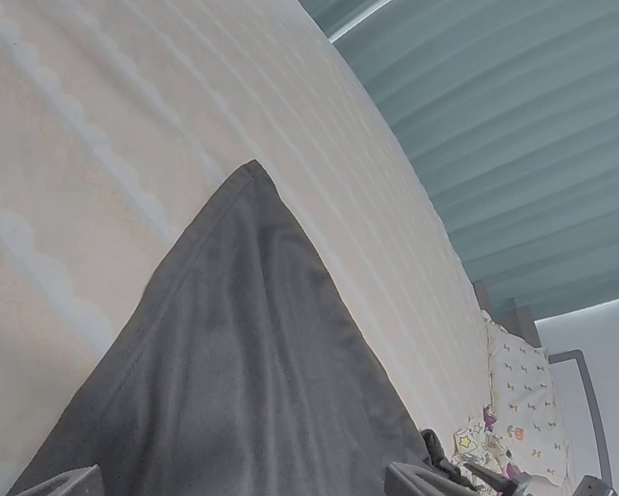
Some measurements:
In camera coordinates, pixel (305,476) has a depth of 179 mm.
In camera coordinates, pixel (357,397) has a depth of 264 mm.
In camera coordinates, pixel (95,455) has a depth of 90 mm.
